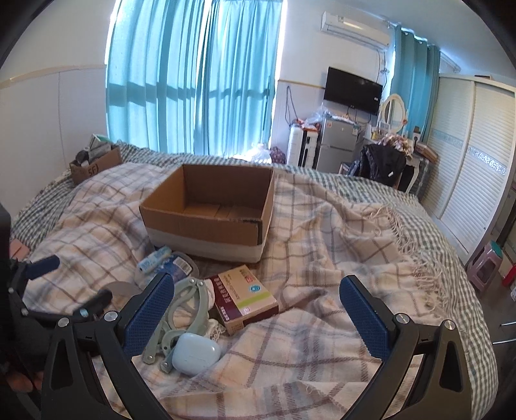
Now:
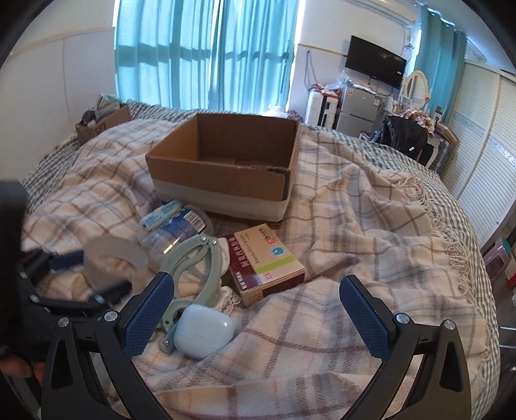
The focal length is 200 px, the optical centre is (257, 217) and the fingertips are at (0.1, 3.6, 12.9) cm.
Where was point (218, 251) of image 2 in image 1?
[205, 291]
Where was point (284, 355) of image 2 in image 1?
[261, 371]
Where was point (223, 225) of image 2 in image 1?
[209, 267]
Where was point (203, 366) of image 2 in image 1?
[197, 380]
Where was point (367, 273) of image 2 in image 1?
[333, 302]
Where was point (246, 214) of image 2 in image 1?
[228, 257]
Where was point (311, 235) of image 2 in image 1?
[286, 272]
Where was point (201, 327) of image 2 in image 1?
[193, 350]
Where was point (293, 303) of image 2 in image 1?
[268, 330]
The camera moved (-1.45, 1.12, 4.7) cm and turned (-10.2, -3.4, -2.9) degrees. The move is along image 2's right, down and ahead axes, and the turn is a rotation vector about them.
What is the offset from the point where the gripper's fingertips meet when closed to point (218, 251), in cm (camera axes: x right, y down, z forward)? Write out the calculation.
Same point in image 1: (205, 291)
Lens distortion: small
With the camera's turn undone = (205, 291) rotated by (10.2, 3.4, 2.9) degrees = (217, 250)
Parallax in x = 217 − 218 = -1 px, too small to triangulate
Depth ≈ 20.0 cm
Right of the camera ≈ -4.0 cm
Down from the camera ≈ 3.6 cm
From the fingertips = (right, down, depth) − fingertips = (-4.0, 3.6, 20.0) − (0.1, 3.6, 12.9) = (-4.1, 0.0, 7.1) cm
Is that point where the fingertips would close? no
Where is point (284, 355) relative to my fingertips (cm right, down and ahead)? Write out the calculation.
Same point in image 1: (261, 371)
Lens distortion: too large to triangulate
Depth ≈ 13.1 cm
Right of the camera ≈ 2.2 cm
Down from the camera ≈ 11.1 cm
From the fingertips = (right, down, depth) − fingertips = (2.2, 11.1, 13.1) − (0.1, 3.6, 12.9) = (2.1, 7.5, 0.2) cm
Is that point where the fingertips would close? no
